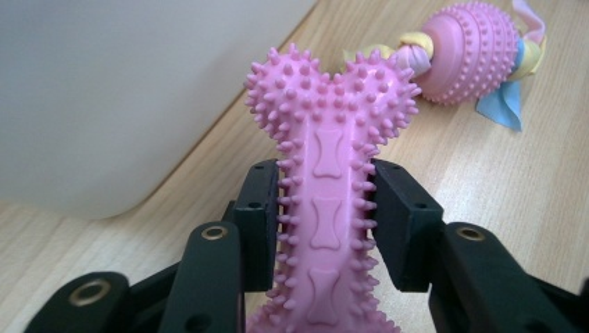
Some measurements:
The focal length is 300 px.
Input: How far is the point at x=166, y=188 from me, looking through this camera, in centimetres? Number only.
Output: 17.5
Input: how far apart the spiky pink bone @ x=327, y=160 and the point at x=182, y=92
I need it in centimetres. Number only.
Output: 8.6
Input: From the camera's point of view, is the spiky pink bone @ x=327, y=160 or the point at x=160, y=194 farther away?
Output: point at x=160, y=194
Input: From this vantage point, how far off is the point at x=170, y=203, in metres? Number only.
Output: 0.172
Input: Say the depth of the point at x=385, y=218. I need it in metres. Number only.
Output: 0.085
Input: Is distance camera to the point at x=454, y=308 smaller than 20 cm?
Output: Yes.
